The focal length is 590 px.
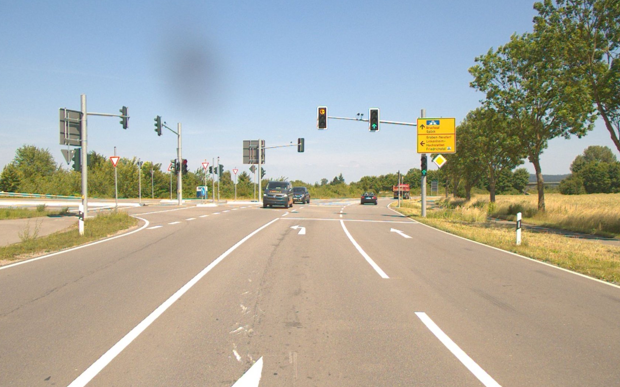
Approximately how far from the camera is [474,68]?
43.6 metres

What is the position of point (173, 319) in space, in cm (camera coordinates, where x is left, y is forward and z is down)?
(160, 691, 140)

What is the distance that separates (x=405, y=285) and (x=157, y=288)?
397cm

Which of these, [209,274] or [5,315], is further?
[209,274]

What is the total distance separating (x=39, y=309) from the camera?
7.39 meters

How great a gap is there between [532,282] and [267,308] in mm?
5349

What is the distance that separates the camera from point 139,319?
6.97 metres

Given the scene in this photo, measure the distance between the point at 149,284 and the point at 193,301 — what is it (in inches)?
69.0

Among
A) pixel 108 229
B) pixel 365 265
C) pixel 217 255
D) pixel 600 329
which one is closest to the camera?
pixel 600 329

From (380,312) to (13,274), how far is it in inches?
269

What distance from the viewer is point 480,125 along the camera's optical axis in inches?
2092

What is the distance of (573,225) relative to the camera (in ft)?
102

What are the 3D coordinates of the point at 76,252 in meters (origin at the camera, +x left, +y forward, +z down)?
(5.53, 14.01, 1.34)

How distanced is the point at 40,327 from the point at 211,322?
1.87 metres

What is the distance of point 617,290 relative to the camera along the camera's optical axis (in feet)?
32.2

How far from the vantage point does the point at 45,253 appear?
45.3ft

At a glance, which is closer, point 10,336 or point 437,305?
point 10,336

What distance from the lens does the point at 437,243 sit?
17.6m

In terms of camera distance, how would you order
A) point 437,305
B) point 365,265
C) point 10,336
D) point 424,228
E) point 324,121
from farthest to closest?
point 324,121 > point 424,228 > point 365,265 > point 437,305 > point 10,336

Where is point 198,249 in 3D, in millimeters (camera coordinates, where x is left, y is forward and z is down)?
(2802, 14894, 1338)

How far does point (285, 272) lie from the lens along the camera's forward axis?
10938 mm

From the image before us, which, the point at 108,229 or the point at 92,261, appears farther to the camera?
the point at 108,229

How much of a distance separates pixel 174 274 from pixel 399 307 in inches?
176
